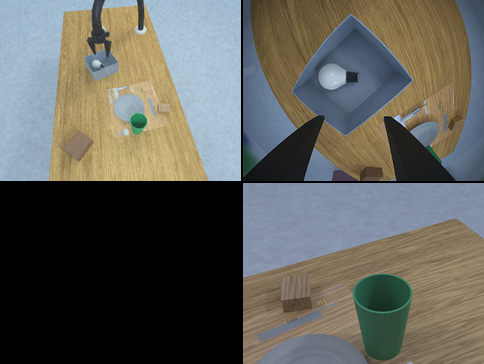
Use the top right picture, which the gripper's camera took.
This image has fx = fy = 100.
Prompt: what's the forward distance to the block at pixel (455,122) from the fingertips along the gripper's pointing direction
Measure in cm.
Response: around 11.3 centimeters

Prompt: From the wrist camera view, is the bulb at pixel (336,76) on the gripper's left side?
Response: yes

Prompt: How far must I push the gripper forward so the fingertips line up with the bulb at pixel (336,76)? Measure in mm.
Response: around 92 millimeters

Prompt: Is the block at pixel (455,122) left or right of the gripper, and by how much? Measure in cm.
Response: 39.1 centimeters right

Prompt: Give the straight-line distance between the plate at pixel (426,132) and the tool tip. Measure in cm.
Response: around 35.1 centimeters

